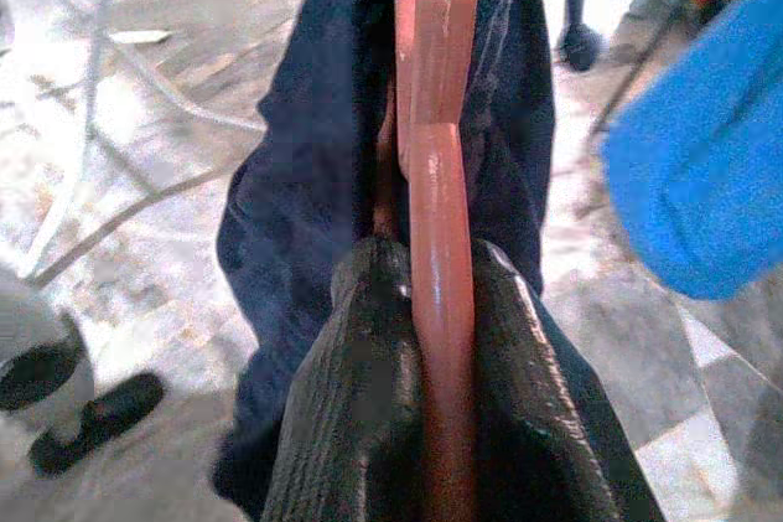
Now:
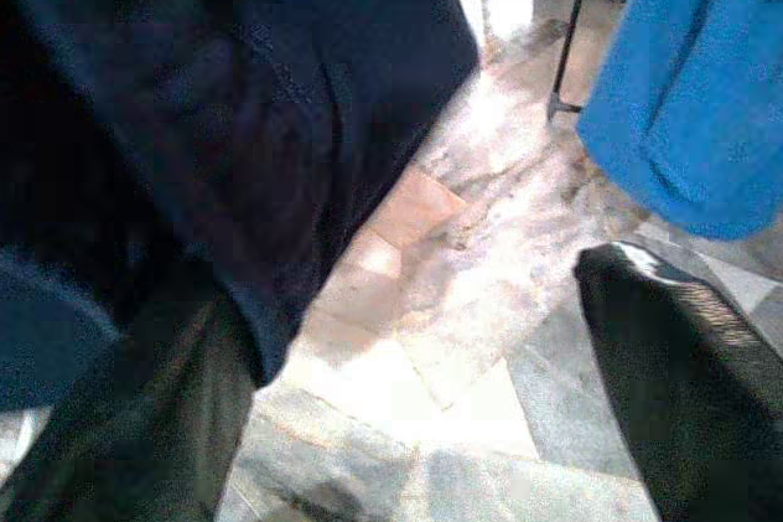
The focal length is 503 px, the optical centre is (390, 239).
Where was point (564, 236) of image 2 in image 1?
[563, 246]
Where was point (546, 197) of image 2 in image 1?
[561, 207]
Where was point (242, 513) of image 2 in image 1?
[200, 382]
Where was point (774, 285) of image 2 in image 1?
[731, 355]
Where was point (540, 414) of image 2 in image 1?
hidden
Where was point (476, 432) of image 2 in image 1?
hidden
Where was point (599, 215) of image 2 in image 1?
[602, 239]
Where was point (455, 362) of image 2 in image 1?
hidden
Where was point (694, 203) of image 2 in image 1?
[691, 257]
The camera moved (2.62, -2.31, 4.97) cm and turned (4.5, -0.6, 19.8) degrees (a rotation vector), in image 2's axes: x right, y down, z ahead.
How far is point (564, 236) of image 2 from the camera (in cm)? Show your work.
Same point in image 1: (563, 246)
Lens distortion: small
Without the rotation = (563, 246) rotated by (-4.5, 0.6, -19.8) degrees = (568, 225)
Parallax in y = 225 - 236 = -11 px
Pixels from centre = 225 - 239 = -14 px
Depth = (focal length * move down - pixels from centre * move ahead) / parallax = (503 * (-2.31) - (-14) * 4.97) / (-11) = (-1161.93 - (-69.58)) / (-11) = -1092.35 / (-11) = 99.3 cm
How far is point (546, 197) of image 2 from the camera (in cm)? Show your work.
Same point in image 1: (561, 207)
Lens distortion: small
Without the rotation = (561, 207) rotated by (-4.5, 0.6, -19.8) degrees = (552, 189)
Parallax in y = 189 - 197 = -8 px, too small to triangulate
Depth by eye ≈ 108.4 cm
